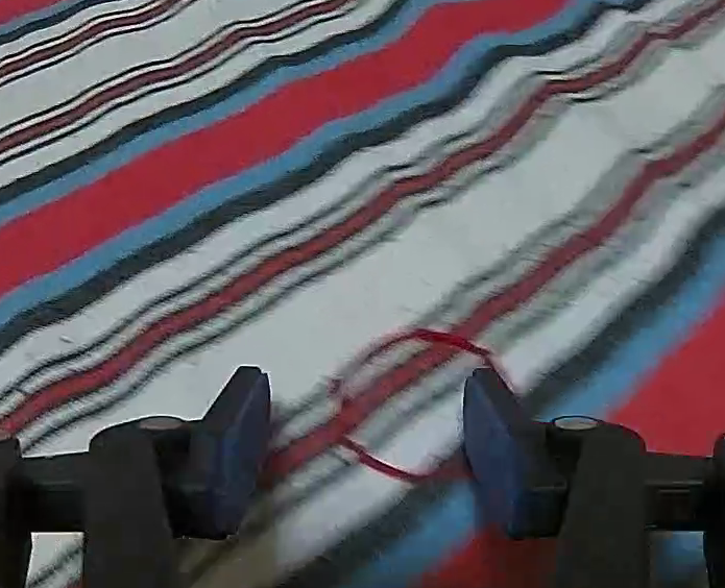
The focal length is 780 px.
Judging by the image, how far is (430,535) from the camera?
16.2 cm

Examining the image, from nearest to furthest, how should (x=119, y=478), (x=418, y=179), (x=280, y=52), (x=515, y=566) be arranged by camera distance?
(x=119, y=478), (x=515, y=566), (x=418, y=179), (x=280, y=52)

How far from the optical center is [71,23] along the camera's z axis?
310 millimetres

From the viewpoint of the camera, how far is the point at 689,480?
97 millimetres

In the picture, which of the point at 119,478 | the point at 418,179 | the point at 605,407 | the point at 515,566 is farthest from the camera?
the point at 418,179

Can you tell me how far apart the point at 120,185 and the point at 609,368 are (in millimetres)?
157

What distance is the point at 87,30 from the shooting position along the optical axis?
30.5cm

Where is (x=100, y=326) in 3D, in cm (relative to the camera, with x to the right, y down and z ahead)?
(-6.9, 1.0, 20.0)

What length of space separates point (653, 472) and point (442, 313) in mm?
106

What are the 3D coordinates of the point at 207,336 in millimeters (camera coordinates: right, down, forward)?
(-40, 11, 198)

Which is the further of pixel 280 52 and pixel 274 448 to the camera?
pixel 280 52

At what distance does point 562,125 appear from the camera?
25.5 cm

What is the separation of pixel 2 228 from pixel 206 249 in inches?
2.67

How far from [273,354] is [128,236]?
0.207 ft

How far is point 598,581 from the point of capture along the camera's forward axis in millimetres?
69

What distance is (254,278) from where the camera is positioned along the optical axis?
0.211 meters

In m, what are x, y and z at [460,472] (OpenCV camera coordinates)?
(0.022, 0.040, 0.172)

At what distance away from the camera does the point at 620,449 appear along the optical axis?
4.00 inches

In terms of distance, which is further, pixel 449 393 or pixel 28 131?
pixel 28 131

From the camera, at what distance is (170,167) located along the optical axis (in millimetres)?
244

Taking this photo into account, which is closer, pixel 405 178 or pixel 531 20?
pixel 405 178

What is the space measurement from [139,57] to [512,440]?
0.238 meters

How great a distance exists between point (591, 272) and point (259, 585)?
12.2cm
